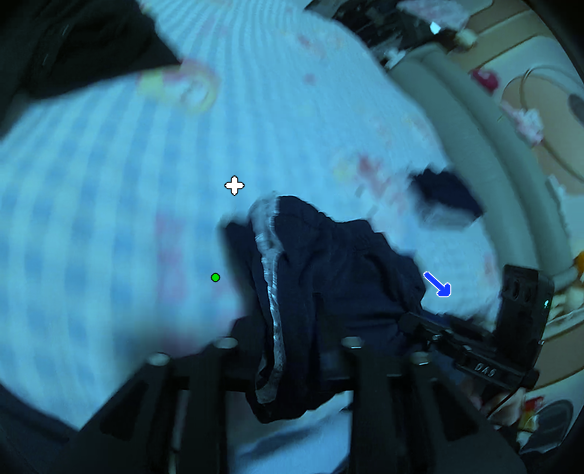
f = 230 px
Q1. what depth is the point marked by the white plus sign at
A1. 0.183 m

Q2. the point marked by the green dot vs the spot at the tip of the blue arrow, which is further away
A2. the spot at the tip of the blue arrow

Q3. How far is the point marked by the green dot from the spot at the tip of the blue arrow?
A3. 0.414 m

